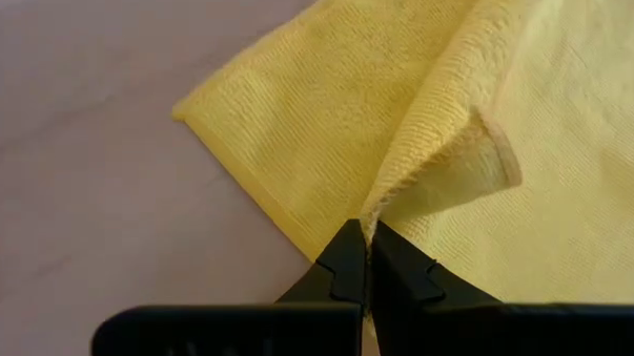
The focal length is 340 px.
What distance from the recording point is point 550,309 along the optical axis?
34 millimetres

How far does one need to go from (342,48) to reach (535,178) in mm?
105

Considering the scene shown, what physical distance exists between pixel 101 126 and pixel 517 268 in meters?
0.18

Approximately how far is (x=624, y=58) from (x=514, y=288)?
13.4 centimetres

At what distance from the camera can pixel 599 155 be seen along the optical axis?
159 mm

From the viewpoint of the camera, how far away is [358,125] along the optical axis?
0.460 feet

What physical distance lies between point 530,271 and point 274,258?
111mm

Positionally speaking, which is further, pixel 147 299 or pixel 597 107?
pixel 597 107

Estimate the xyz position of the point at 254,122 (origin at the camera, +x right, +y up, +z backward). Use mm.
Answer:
(-24, 22, -133)

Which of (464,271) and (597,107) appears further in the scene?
(597,107)

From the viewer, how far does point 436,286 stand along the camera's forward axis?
0.06 meters

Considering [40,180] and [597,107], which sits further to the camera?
[597,107]

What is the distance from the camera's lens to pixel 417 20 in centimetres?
15.2

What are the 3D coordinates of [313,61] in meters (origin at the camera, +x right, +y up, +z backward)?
(-0.001, 0.049, -0.141)

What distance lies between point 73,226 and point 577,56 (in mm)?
232

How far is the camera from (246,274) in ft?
0.42

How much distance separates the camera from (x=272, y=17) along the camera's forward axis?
0.14 meters

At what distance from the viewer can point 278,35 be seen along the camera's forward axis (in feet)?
0.47

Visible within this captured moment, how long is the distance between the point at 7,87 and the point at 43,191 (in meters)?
0.04

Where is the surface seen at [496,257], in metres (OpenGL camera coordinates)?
(0.077, -0.034, -0.143)

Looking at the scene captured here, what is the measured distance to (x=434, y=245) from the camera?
0.13 meters
